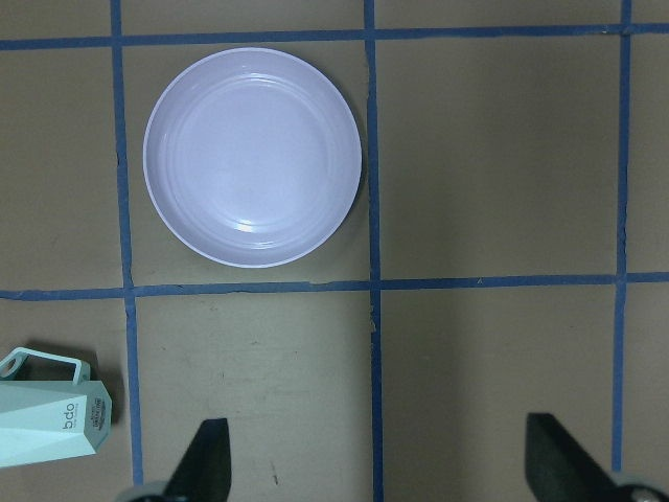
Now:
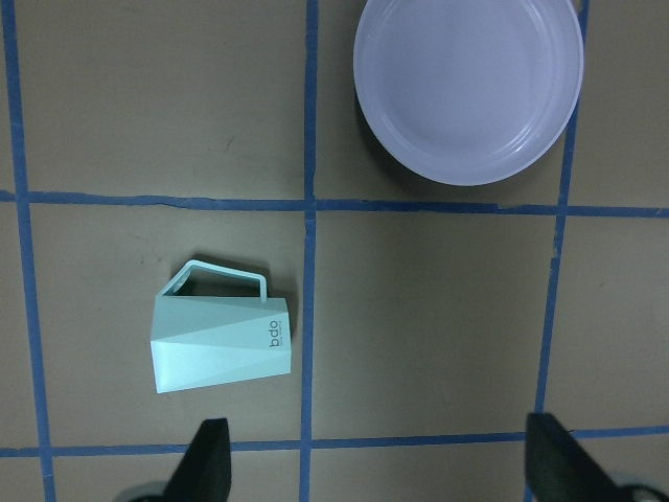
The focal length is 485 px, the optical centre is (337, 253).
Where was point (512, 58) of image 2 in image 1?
[302, 148]
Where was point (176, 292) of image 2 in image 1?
[6, 377]
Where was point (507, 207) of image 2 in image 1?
[319, 285]
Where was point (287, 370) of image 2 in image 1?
[90, 451]
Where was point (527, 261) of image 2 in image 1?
[346, 337]
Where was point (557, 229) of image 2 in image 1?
[373, 303]
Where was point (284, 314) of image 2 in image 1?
[84, 396]
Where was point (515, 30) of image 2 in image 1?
[302, 125]
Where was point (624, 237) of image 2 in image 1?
[446, 309]
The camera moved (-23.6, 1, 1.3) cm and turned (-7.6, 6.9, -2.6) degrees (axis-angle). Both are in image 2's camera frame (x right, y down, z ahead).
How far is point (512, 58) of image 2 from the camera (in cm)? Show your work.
In image 1: (302, 148)
Lens distortion: small
Without the rotation = (302, 148) rotated by (7.6, -6.9, 2.6) degrees = (246, 73)
Disparity in x = 246 - 512 = -266 px
Pixels from centre = 246 - 337 = -91 px
Depth = (focal length * move right - pixels from centre * move ahead) / disparity = (485 * (-23.6) - (-91) * 1.3) / (-266) = (-11446 - (-118.3)) / (-266) = -11327.7 / (-266) = 42.6 cm
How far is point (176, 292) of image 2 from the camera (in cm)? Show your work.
In image 1: (6, 377)
Lens distortion: small
Without the rotation = (6, 377) rotated by (7.6, -6.9, 2.6) degrees = (-82, 301)
Disparity in x = -82 - 176 = -258 px
Pixels from centre = -82 - 337 = -419 px
Depth = (focal length * move right - pixels from centre * move ahead) / disparity = (485 * (-23.6) - (-419) * 1.3) / (-258) = (-11446 - (-544.7)) / (-258) = -10901.3 / (-258) = 42.3 cm
